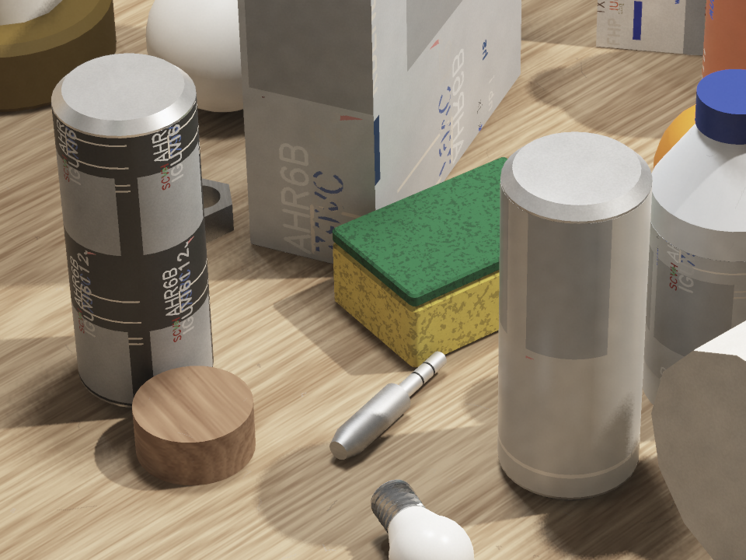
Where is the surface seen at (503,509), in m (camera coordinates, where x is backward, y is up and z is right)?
(-1.063, -0.085, 0.048)

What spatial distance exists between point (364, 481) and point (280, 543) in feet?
0.150

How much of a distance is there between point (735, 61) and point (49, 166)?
0.299m

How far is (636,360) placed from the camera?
1.037 meters

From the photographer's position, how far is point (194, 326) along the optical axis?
109.7 centimetres

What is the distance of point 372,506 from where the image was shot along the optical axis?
3.422 ft

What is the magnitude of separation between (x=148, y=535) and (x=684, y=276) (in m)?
0.219

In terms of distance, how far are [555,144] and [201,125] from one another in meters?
0.292

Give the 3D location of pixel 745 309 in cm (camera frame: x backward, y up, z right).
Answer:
(-106.2, -1.1, 13.8)

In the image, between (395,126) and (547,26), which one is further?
(547,26)

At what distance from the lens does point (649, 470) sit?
1078mm

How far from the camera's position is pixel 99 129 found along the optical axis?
103.3 cm

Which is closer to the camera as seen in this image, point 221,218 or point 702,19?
point 221,218

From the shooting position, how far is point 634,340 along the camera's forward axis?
3.377ft

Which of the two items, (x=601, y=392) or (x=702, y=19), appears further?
(x=702, y=19)

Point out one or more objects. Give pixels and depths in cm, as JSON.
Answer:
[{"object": "can", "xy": [572, 313], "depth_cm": 100.9}, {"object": "plug", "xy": [381, 411], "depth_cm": 109.2}]

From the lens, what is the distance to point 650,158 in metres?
1.244

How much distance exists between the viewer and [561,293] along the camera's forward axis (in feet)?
3.294
